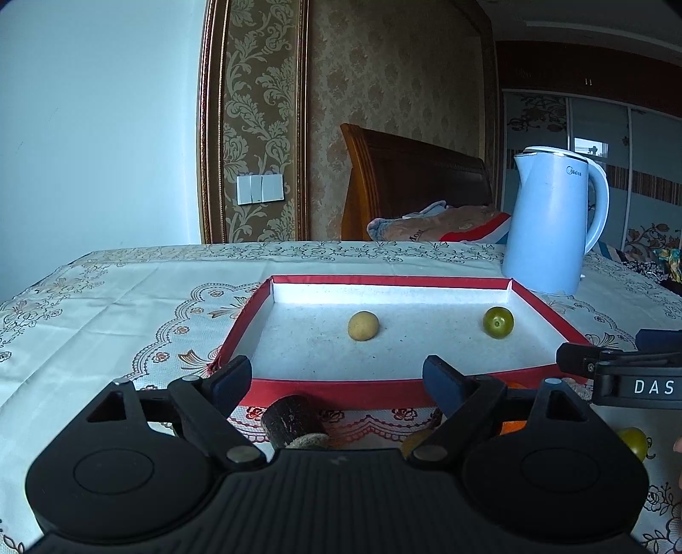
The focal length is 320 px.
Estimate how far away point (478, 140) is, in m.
2.430
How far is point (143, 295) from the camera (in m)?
0.398
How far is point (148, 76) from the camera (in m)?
0.647
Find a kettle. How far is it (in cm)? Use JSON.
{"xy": [548, 241], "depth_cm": 41.7}
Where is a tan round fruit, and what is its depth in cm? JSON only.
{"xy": [363, 326], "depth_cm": 30.0}
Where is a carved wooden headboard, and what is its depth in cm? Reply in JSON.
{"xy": [399, 176], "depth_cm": 143.1}
